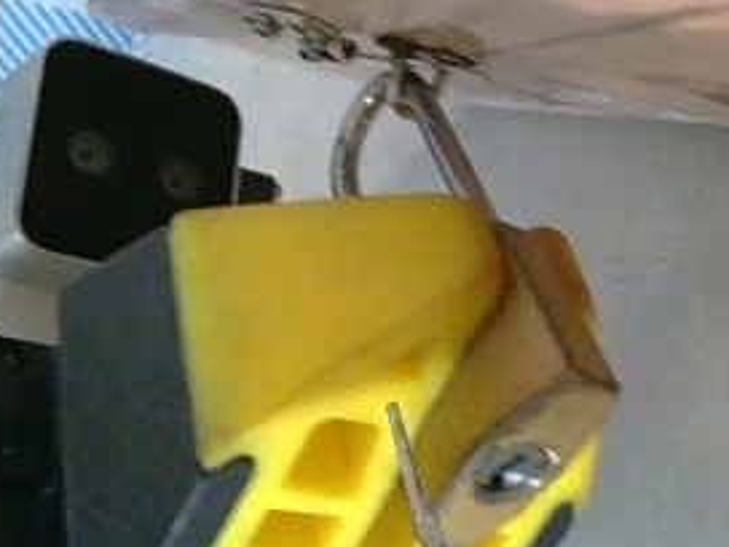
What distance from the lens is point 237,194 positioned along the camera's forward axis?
0.214 meters

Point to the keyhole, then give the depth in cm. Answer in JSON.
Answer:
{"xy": [515, 473], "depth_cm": 12.0}

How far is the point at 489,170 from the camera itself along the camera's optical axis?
0.271m

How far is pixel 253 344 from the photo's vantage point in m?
0.118

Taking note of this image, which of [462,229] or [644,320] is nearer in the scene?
[462,229]

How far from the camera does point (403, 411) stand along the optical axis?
0.121 meters

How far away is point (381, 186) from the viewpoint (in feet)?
1.079

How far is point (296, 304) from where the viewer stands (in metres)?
0.120

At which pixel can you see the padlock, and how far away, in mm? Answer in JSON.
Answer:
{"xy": [542, 374], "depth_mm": 112}

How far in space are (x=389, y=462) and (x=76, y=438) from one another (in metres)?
0.043

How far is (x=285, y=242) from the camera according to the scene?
125mm

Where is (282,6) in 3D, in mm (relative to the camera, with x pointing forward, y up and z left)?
(147, 37, 11)

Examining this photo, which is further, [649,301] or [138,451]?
[649,301]

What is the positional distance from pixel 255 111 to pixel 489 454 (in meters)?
0.349

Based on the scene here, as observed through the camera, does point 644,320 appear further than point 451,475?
Yes

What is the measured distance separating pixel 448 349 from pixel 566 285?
0.054ft

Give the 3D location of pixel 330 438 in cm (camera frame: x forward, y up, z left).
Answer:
(12.2, -1.9, 0.4)

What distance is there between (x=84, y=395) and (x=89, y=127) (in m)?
0.069

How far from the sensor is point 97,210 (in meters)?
0.193
